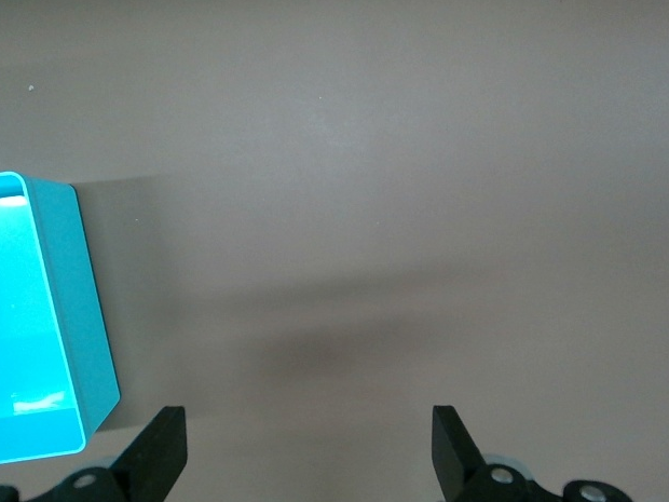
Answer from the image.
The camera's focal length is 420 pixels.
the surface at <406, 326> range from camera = 56 cm
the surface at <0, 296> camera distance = 55 cm
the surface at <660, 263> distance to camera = 56 cm
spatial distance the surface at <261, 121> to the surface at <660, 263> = 56 cm
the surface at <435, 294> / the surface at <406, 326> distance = 6 cm
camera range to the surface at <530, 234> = 55 cm
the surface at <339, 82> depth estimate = 52 cm
